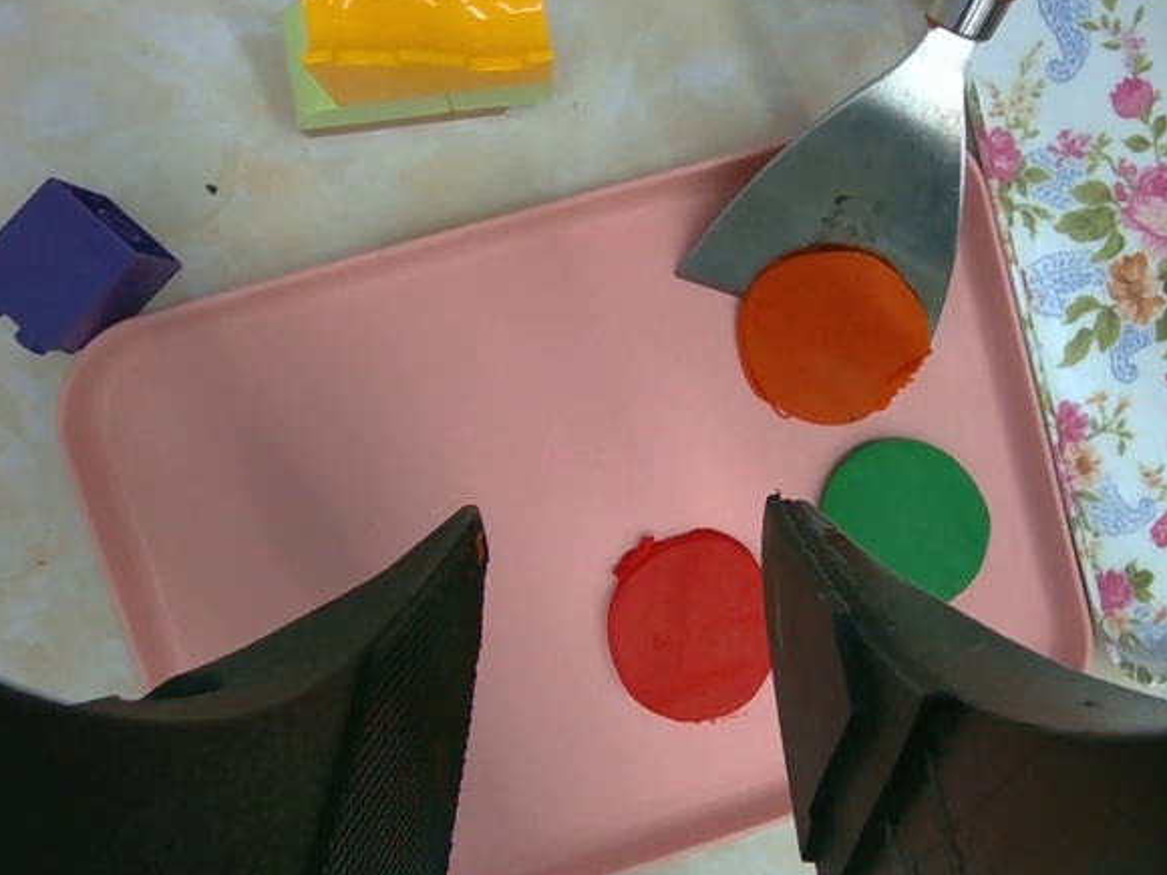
If an object sitting exactly at the photo's centre swapped places with the ragged orange-red dough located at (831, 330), which way would the ragged orange-red dough move, right or left? Answer in JSON.

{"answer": "left"}

After flipping this image so left swaps with right, is the ragged orange-red dough on the right or left? Answer in JSON.

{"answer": "left"}

